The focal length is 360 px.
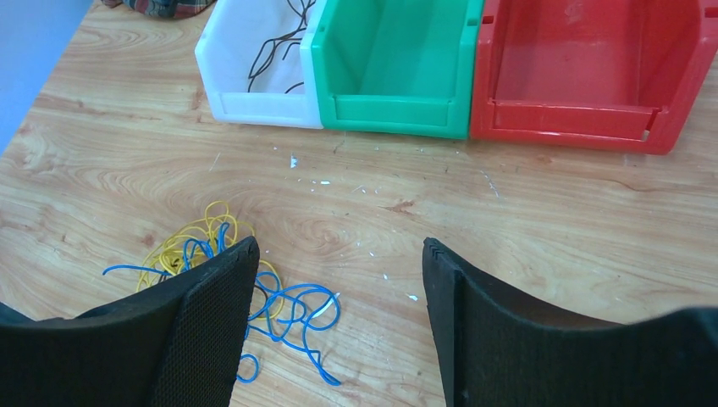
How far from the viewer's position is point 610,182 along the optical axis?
25.0 centimetres

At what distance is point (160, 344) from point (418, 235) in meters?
0.23

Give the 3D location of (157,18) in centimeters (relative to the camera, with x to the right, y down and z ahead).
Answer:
(-27.9, -25.8, 50.8)

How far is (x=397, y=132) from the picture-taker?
0.29 m

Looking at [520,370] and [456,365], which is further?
[456,365]

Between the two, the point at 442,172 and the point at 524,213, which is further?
the point at 442,172

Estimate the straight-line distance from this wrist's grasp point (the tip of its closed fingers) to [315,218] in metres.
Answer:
0.17

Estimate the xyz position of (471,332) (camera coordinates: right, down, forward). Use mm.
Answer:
(29, 33, 90)

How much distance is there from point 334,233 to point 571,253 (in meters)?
0.17

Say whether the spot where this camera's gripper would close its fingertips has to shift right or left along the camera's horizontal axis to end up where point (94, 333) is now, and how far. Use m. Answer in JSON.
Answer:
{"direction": "left", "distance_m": 0.035}

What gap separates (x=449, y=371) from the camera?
109mm

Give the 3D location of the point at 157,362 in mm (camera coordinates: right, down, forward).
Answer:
(-41, 33, 74)

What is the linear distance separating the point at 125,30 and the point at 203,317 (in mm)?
591

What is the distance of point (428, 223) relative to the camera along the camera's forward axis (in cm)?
28.2

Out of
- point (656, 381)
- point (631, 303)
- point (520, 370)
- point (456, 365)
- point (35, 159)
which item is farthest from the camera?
point (35, 159)

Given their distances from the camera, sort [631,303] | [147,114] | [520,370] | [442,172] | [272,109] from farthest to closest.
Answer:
[147,114] → [272,109] → [442,172] → [631,303] → [520,370]

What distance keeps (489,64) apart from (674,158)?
0.14 meters

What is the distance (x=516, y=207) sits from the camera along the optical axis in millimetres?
264

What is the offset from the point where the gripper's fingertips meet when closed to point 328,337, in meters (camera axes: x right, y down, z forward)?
(-0.014, 0.084, 0.127)

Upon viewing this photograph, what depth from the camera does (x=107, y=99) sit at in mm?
479

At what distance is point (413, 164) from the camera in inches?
11.93

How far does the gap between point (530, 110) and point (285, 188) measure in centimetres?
21.0

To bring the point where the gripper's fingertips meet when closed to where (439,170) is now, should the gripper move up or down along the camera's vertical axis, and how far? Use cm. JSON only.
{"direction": "up", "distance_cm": 4.4}

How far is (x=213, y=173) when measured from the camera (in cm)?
37.3

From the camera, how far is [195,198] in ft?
1.21

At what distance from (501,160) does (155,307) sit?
0.855 feet

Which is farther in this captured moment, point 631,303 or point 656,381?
point 631,303
